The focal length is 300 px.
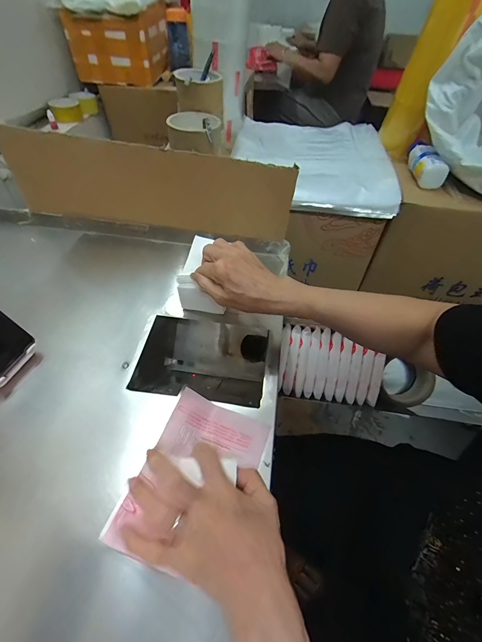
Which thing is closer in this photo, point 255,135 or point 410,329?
point 410,329

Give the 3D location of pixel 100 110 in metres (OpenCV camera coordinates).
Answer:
(-0.501, -0.752, 1.056)

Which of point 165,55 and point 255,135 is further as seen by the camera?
point 165,55

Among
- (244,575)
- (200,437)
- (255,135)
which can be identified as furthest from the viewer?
(255,135)

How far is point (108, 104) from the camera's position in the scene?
1029 millimetres

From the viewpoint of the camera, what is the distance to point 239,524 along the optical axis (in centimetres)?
25.9

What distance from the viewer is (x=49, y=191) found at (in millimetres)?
521

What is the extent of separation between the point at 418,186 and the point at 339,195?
155 mm

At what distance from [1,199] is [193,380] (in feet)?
2.267

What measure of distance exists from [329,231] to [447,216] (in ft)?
0.696

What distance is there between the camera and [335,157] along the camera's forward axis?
637 millimetres

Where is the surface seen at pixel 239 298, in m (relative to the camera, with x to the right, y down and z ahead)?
(-0.002, -0.027, 0.363)

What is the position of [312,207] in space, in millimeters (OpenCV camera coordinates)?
(140, -221, 573)

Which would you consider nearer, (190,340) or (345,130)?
(190,340)

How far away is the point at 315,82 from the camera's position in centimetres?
137.9

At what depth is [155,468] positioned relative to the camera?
0.269 meters

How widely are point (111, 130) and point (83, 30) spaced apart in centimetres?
27.9

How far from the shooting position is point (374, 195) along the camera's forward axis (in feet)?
1.787

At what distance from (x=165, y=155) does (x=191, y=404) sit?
362 millimetres

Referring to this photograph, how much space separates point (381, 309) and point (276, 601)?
310mm

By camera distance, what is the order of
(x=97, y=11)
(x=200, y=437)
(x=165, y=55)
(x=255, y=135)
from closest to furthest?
1. (x=200, y=437)
2. (x=255, y=135)
3. (x=97, y=11)
4. (x=165, y=55)

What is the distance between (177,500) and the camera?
0.844ft

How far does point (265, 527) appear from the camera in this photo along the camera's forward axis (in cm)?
26.1
